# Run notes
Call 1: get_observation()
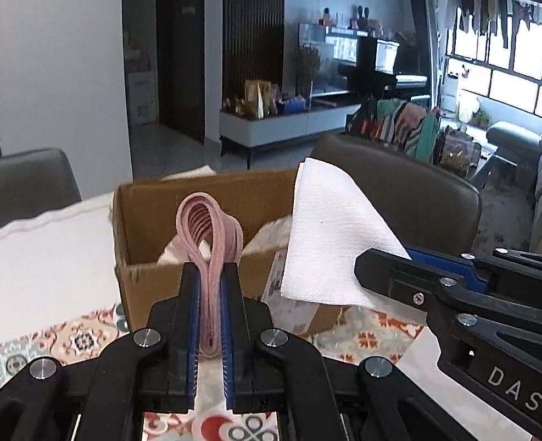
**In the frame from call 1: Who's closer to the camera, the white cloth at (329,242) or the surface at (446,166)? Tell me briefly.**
The white cloth at (329,242), I think.

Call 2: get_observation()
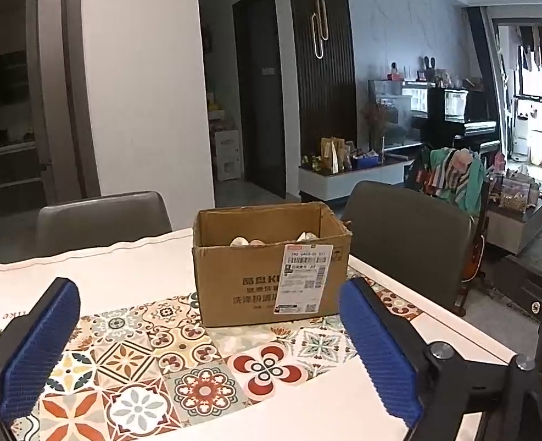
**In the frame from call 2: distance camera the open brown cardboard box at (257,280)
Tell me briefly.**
1.6 ft from the camera.

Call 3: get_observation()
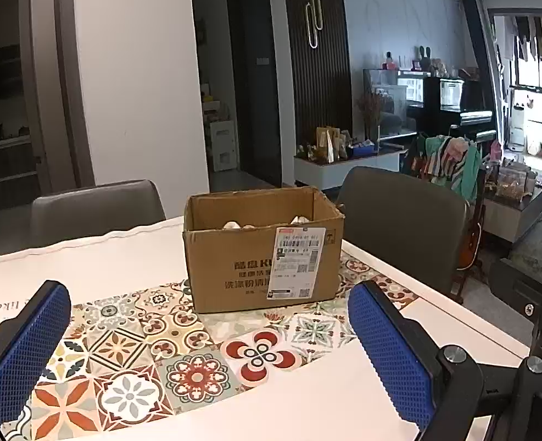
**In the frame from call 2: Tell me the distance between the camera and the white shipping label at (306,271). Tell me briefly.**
About 1.6 ft.

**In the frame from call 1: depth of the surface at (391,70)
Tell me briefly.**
Approximately 12.4 ft.

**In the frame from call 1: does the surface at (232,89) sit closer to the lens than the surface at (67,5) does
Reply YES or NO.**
NO

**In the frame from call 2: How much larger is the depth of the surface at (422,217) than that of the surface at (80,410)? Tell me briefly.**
1.1 ft.

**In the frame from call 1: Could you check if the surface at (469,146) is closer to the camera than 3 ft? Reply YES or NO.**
NO

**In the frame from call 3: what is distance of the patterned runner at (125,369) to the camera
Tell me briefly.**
The depth is 1.3 ft.

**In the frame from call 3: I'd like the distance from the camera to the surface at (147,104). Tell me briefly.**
Depth: 4.8 ft.

